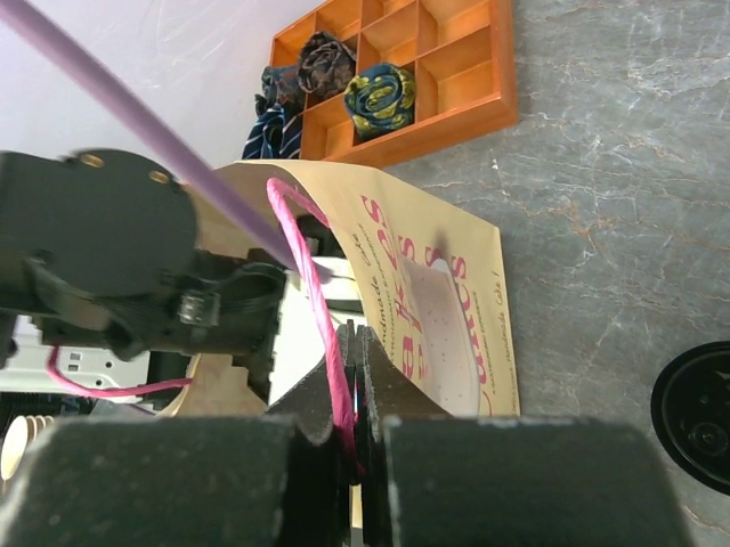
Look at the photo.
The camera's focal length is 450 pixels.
Question: In terms of distance to the camera, which is greater: point x=683, y=87 or point x=464, y=156?
Answer: point x=464, y=156

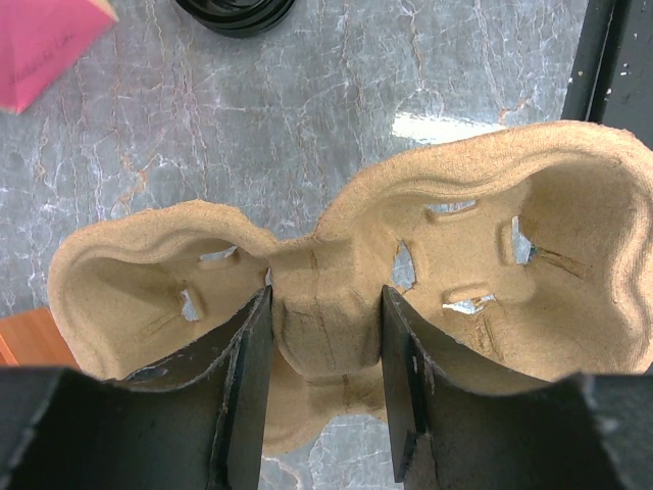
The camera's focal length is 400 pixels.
Question: In terms of distance to the camera, which is greater: point x=450, y=265 or point x=528, y=379?
Answer: point x=450, y=265

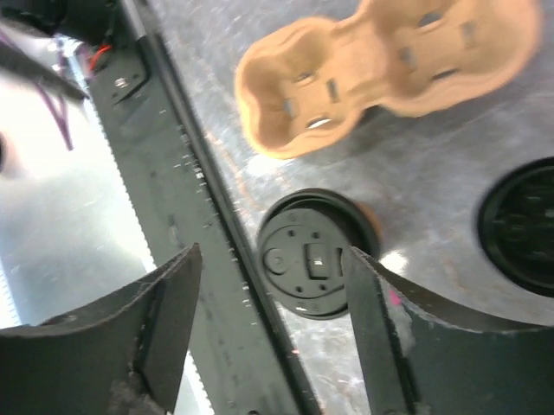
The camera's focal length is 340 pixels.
Question: In terms of distance to the camera, which is greater: point x=187, y=300 or point x=46, y=171?
Answer: point x=46, y=171

